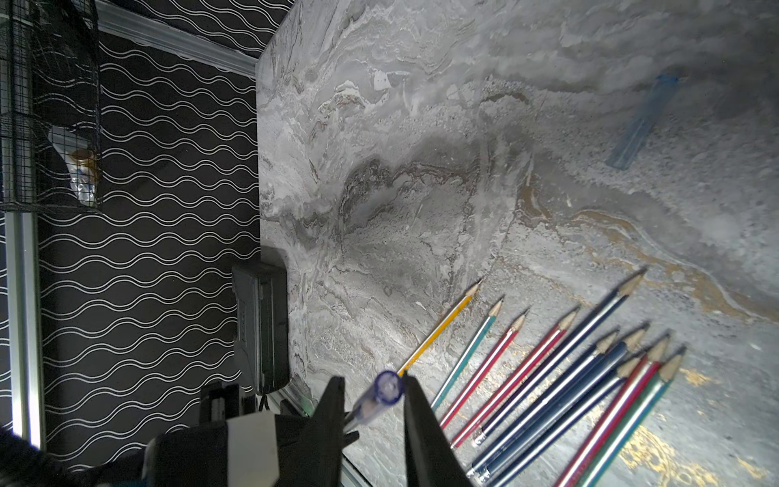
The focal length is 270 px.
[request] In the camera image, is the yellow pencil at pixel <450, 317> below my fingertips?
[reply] No.
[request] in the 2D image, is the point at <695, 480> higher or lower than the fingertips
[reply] The point at <695, 480> is lower in the 2D image.
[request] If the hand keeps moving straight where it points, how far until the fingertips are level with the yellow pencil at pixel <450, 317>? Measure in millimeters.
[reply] The yellow pencil at pixel <450, 317> lies ahead of the gripper tips, along the gripper axis, by 135 mm.
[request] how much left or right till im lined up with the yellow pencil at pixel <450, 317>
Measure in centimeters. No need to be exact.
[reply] Taken left-right from the claw, the yellow pencil at pixel <450, 317> is located 7 cm to the right.
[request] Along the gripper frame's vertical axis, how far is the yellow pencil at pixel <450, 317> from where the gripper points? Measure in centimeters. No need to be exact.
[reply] The up/down move of the end effector in its own frame that lines it up with the yellow pencil at pixel <450, 317> is 9 cm down.
